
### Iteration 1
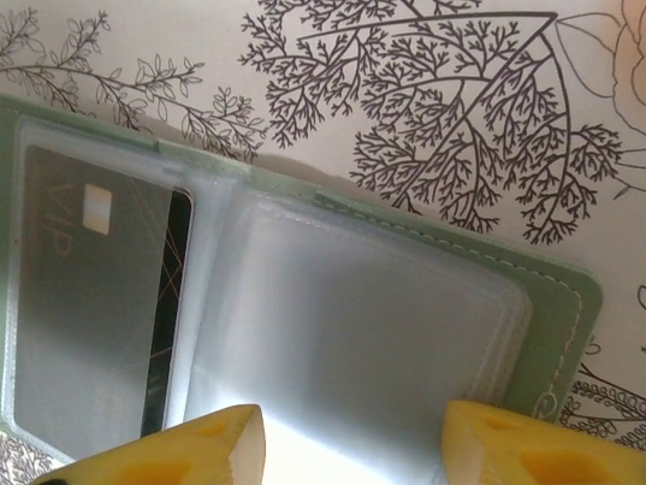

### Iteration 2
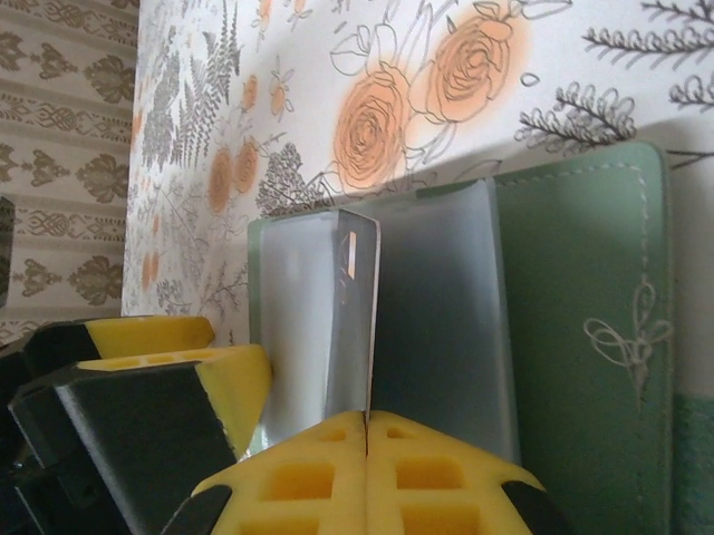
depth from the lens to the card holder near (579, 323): 3.2 inches.
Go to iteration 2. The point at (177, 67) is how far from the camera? 14.5 inches.
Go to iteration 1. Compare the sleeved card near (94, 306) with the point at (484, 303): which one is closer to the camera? The point at (484, 303).
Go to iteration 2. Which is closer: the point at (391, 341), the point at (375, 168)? The point at (391, 341).
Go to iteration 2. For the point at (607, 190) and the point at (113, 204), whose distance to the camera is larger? The point at (113, 204).
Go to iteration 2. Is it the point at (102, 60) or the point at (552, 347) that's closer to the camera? The point at (552, 347).
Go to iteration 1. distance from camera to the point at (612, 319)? 3.2 inches.
